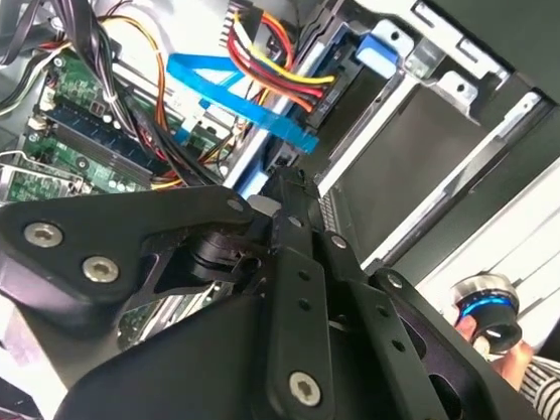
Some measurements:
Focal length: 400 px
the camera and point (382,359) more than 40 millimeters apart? yes
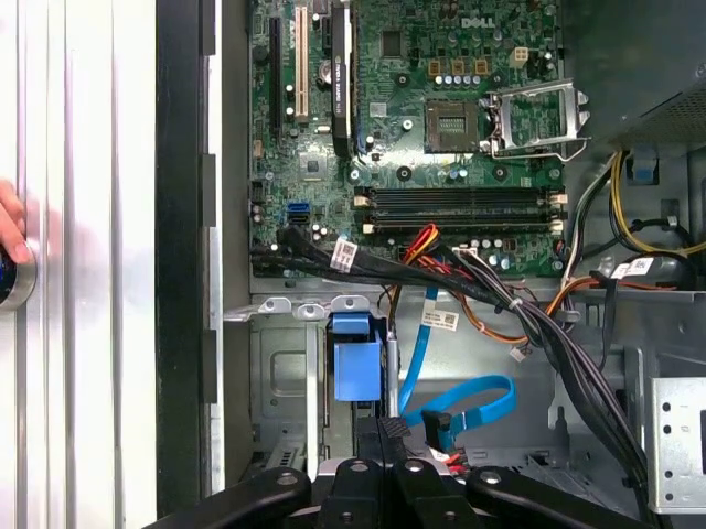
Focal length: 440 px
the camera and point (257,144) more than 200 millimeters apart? yes
